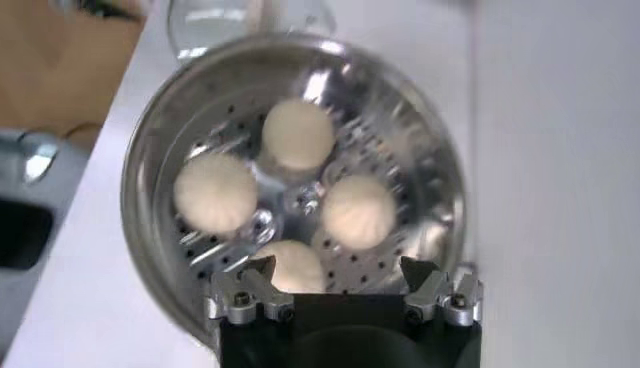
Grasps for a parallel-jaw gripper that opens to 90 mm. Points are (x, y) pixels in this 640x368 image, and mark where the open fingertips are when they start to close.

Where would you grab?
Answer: [[256, 123], [337, 152]]

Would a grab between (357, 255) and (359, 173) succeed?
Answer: Yes

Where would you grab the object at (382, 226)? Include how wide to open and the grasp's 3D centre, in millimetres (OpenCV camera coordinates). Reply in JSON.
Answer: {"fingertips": [[332, 176], [381, 251]], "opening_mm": 90, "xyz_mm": [33, 28, 334]}

